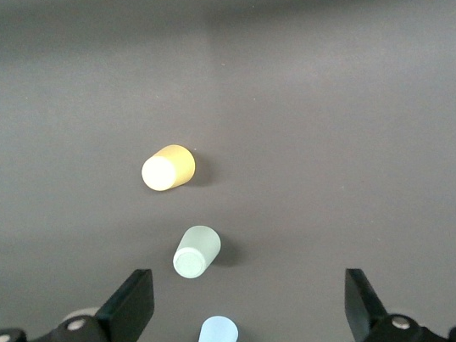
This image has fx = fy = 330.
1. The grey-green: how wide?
About 0.067 m
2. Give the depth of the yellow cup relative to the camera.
About 0.526 m
